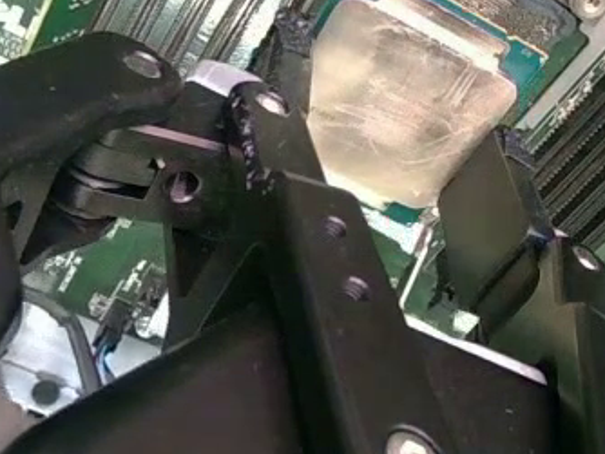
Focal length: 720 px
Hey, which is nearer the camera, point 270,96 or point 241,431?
That's point 241,431.

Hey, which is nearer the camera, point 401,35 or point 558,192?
That's point 401,35.

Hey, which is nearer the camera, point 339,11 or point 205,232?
That's point 205,232.

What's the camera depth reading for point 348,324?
Depth: 7.4 cm.

